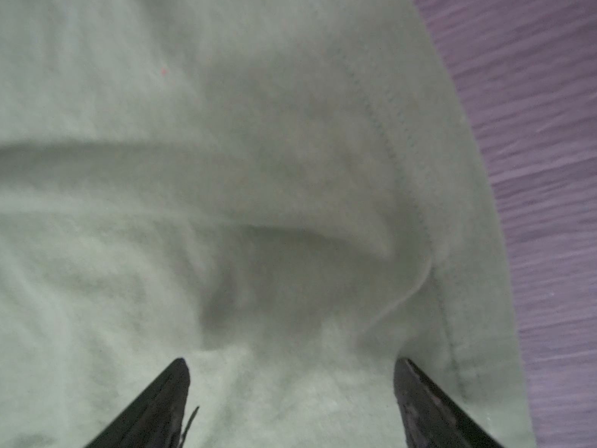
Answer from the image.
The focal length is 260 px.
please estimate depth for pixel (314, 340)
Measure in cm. 10.0 cm
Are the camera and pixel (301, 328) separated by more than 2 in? yes
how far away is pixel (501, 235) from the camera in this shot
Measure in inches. 3.3 in
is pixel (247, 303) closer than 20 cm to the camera yes
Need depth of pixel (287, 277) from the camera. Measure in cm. 9.5 cm
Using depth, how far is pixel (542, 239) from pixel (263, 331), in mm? 101 mm
